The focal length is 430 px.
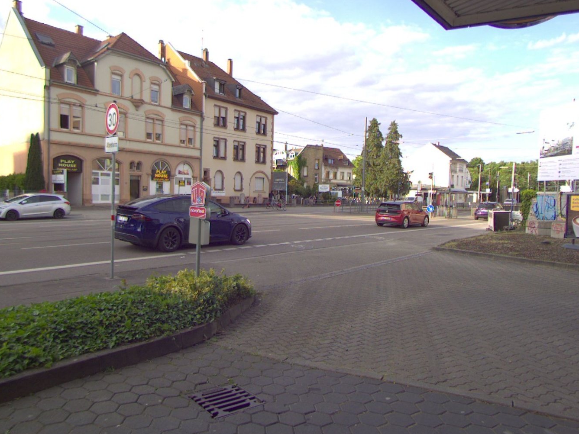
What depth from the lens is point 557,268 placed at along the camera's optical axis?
9889 mm

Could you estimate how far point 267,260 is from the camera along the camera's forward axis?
1094cm

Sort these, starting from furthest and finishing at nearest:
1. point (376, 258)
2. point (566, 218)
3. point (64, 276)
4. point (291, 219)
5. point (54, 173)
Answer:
point (54, 173) → point (291, 219) → point (566, 218) → point (376, 258) → point (64, 276)

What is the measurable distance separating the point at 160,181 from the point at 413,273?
34619 mm

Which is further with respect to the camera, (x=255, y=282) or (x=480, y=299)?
(x=255, y=282)

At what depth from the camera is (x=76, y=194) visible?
34.5 m

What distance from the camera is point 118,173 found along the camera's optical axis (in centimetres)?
3656

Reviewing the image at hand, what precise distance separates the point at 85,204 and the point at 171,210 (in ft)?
77.3

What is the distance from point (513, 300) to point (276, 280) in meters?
4.13

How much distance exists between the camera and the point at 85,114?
3355cm

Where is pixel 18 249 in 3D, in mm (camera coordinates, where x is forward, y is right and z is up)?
(11056, -7381, -850)

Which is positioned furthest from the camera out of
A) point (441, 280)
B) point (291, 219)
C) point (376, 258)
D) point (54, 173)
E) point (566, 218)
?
point (54, 173)

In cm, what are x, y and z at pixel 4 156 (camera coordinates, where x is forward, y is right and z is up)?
(3526, -2486, 504)

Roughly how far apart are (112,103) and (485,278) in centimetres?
803

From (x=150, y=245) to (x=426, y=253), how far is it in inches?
320

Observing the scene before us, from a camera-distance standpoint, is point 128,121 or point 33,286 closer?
point 33,286

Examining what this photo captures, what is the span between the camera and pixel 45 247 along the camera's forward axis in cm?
1143

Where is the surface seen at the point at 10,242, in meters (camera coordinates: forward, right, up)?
(12.08, -8.33, -0.74)

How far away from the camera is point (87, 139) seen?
33.8 metres

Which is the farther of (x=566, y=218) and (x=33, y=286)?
(x=566, y=218)

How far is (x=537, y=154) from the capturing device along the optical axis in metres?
20.0

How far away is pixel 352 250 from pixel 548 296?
6637mm

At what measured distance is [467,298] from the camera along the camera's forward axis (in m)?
7.17
